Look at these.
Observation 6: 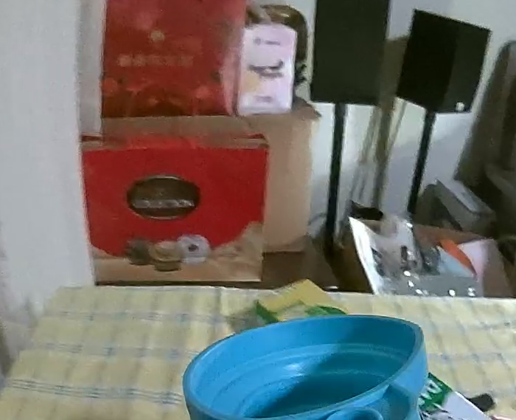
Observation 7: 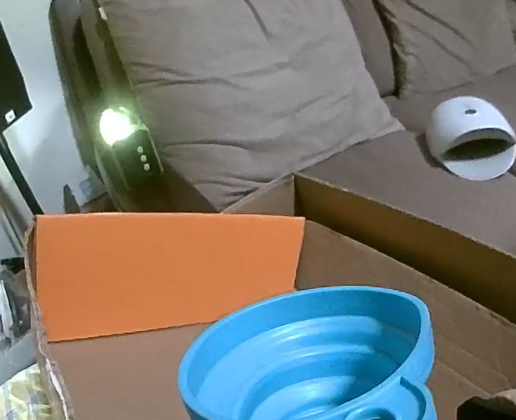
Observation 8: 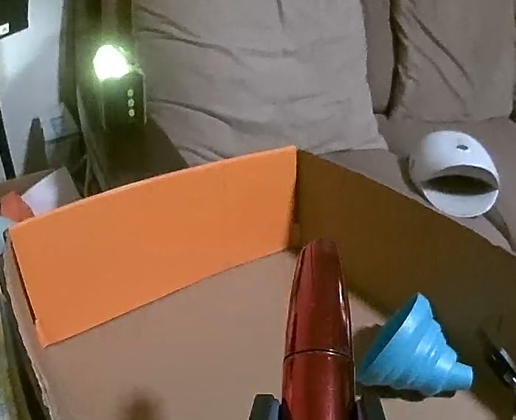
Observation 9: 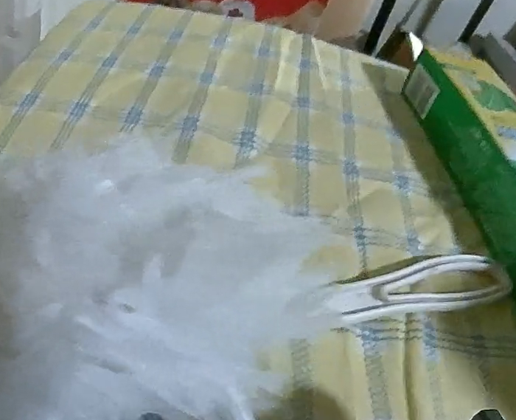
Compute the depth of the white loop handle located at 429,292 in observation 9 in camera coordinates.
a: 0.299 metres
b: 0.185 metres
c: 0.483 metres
b
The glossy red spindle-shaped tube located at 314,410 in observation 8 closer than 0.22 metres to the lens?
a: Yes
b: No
a
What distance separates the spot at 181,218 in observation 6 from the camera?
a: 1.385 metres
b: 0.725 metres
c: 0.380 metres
b
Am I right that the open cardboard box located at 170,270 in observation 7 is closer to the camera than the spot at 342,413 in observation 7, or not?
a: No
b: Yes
a
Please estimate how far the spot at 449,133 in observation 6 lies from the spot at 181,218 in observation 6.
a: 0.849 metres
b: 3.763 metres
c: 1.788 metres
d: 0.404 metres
a
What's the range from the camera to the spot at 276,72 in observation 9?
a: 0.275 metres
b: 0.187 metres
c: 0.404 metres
a
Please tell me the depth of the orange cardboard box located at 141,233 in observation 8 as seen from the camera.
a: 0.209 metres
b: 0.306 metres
b
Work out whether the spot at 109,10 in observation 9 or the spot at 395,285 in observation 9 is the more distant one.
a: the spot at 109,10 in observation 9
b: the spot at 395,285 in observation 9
a
